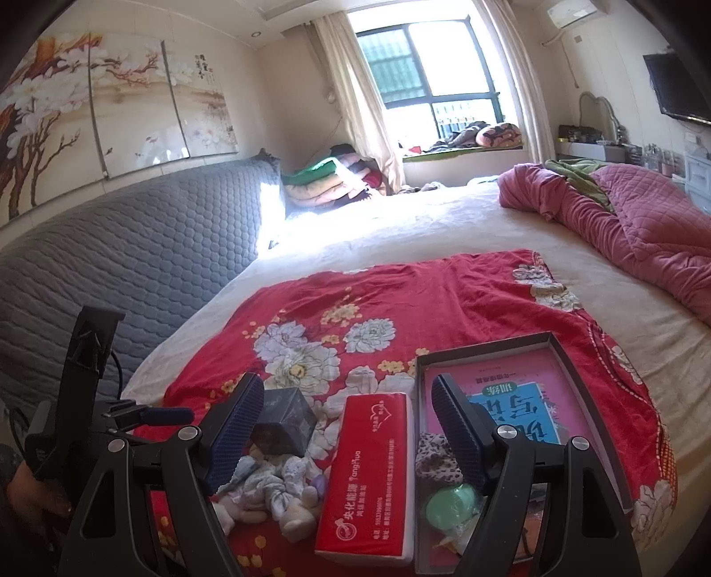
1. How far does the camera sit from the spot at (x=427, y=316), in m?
0.529 m
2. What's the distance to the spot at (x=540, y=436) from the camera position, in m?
0.240 m
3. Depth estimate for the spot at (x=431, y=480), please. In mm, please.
215 mm
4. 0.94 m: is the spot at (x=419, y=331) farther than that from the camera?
no
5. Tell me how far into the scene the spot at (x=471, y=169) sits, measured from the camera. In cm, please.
247.3 cm
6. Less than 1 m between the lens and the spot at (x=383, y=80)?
no
